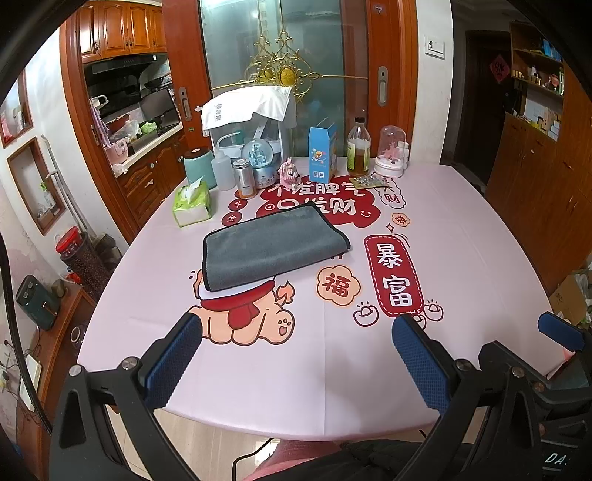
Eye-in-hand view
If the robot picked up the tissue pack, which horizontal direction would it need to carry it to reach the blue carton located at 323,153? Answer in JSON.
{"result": "right"}

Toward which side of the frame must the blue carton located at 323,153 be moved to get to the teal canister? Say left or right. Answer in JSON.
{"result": "left"}

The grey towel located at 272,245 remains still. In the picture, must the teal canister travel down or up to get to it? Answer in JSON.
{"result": "down"}

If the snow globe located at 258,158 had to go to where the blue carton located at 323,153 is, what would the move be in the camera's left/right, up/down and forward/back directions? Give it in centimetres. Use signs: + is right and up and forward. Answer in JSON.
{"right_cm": 19.0, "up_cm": 0.5, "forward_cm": -2.5}

